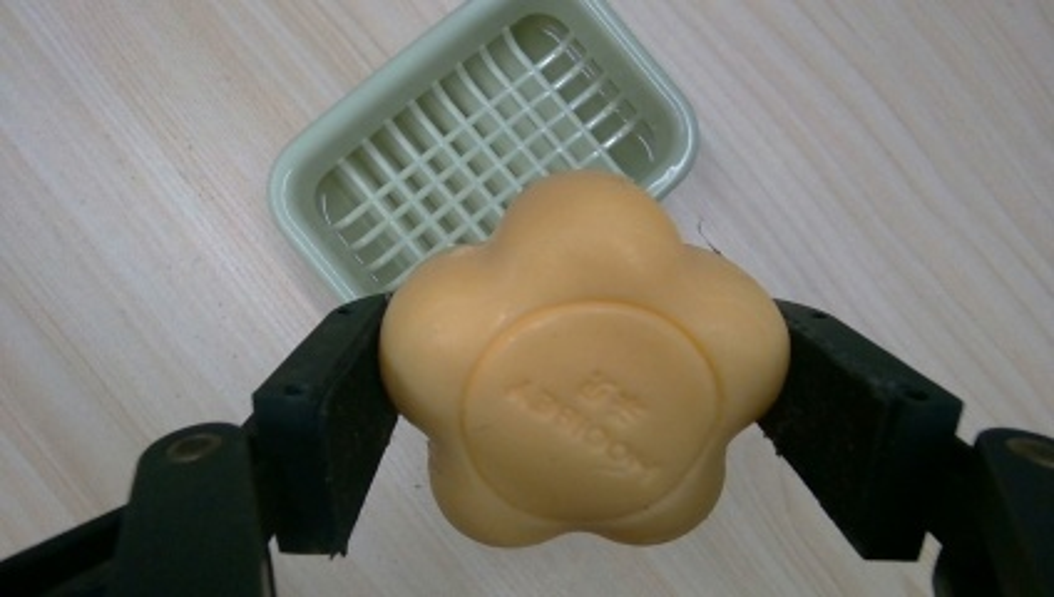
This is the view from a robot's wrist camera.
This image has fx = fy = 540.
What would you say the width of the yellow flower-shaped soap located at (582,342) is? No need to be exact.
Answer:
5 centimeters or so.
